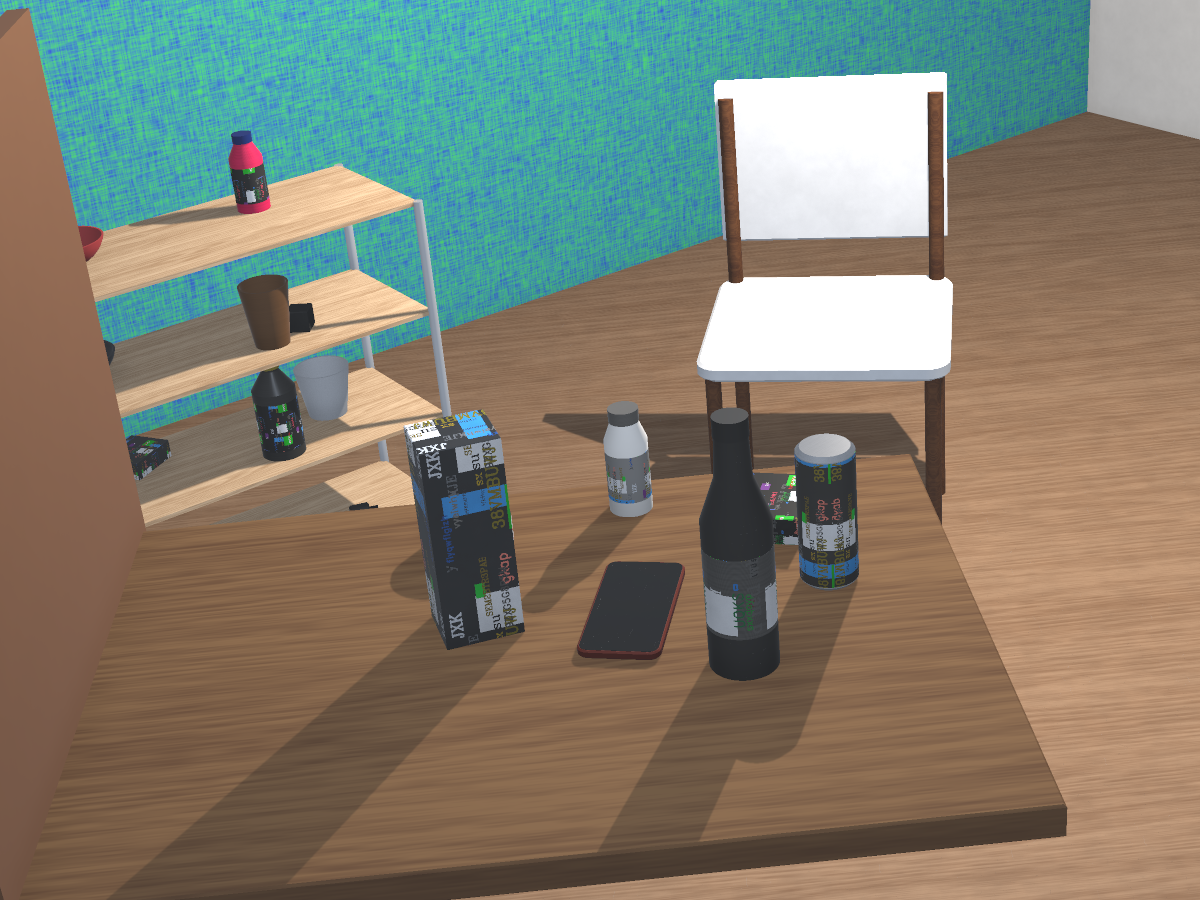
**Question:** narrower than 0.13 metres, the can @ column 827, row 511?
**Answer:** Yep.

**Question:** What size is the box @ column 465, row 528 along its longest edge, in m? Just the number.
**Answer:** 0.20

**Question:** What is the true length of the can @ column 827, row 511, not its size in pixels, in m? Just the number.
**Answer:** 0.14

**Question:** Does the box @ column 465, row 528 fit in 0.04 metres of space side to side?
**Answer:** Nope.

